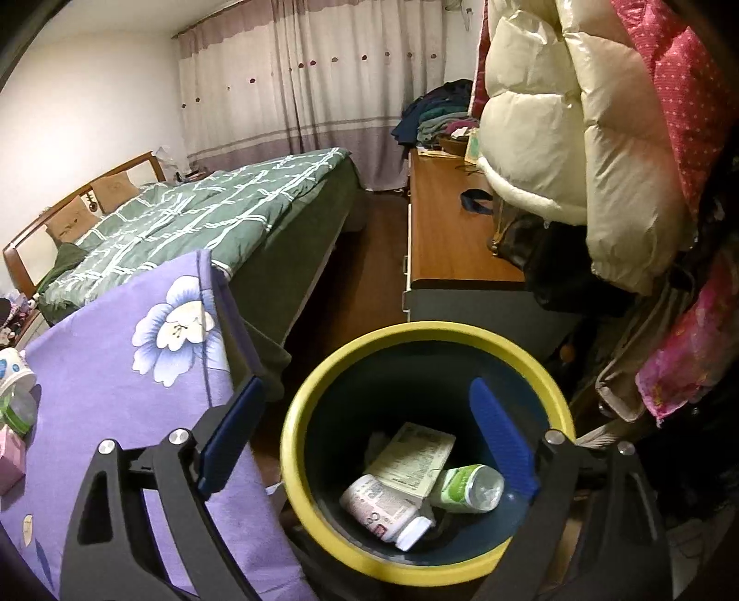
Query: Camera-to-green bottle located at (464,488) range (millimeters)? Roughly is fine.
Result: It's roughly 234 mm from the lens.
Query: The surface at (441,220): less than 520 mm from camera? Answer yes or no.
Result: no
Query: How far away from the viewer does the wooden cabinet located at (444,241) sit (millimeters)? Roughly is fine.
Result: About 669 mm.
Query: Is the surface at (295,414) or is the surface at (201,134) the farther one from the camera?
Result: The surface at (201,134) is further.
Query: How far is the white bottle located at (386,509) from me, looking through this camera (millimeters)? Roughly is fine.
Result: Depth: 207 mm.
Query: Tell me if the yellow-rimmed dark bin located at (324,389) is nearer to the camera than 100 mm. Answer yes or no.
Result: no
